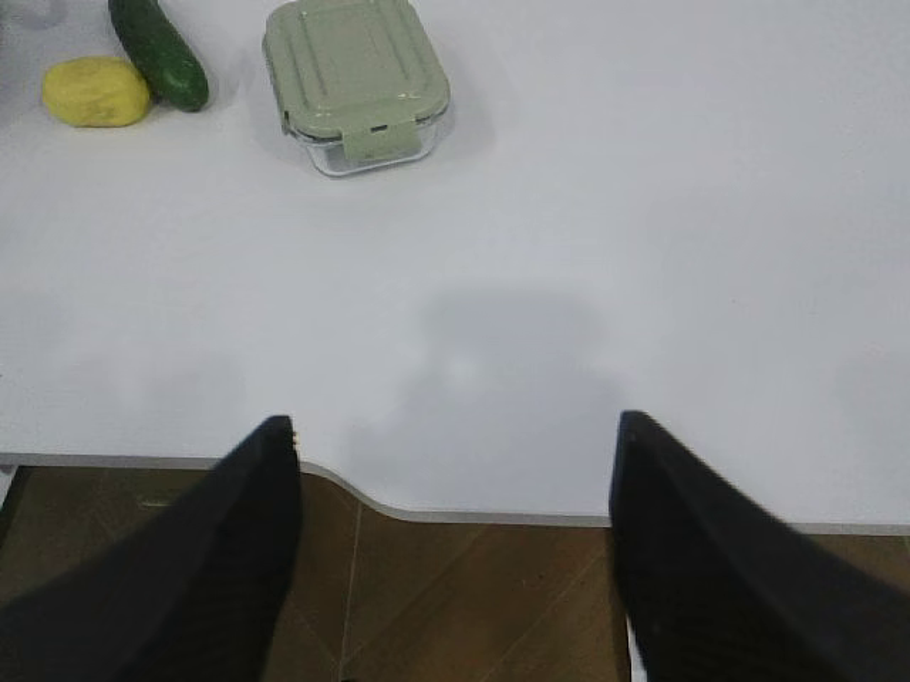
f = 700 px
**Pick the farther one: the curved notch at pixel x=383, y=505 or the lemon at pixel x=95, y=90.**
The more distant is the lemon.

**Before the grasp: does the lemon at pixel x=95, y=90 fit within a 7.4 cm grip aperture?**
yes

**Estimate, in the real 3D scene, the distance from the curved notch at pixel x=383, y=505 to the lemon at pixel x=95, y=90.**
About 34.5 cm, straight-line.

